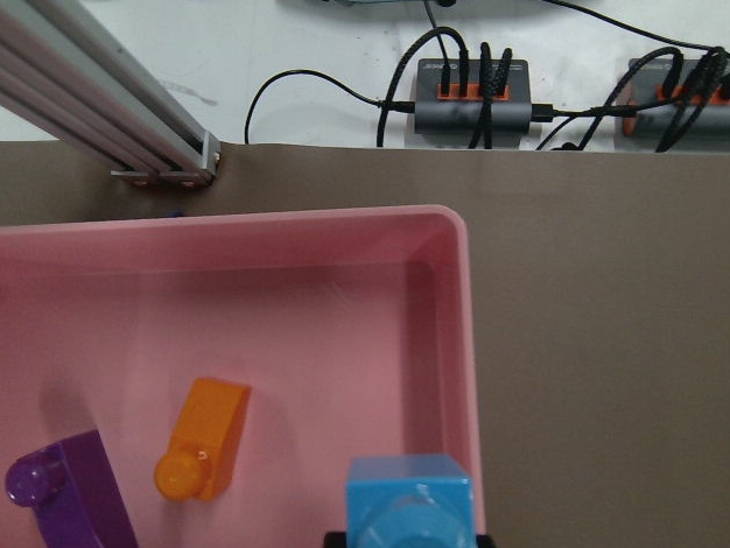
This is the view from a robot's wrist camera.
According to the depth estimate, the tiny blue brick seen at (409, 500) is 0.139 meters from the camera.
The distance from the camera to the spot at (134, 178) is 0.360 meters.
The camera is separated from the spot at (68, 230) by 0.267 meters.
